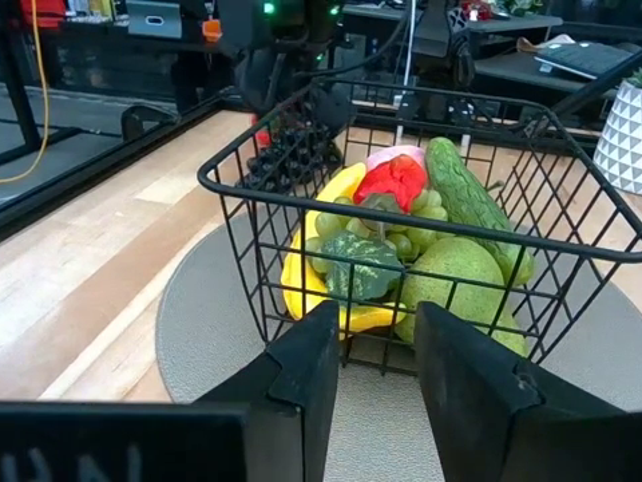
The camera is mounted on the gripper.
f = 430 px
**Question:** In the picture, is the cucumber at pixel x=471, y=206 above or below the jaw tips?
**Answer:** The cucumber at pixel x=471, y=206 appears above the jaw tips in the picture.

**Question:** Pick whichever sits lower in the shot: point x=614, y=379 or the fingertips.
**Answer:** In the shot, point x=614, y=379 appears lower than the fingertips.

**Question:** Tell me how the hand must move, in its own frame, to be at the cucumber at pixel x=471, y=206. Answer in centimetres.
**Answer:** You'd move 8.5 centimeters to the right, 2.6 centimeters down and 20.9 centimeters forward.

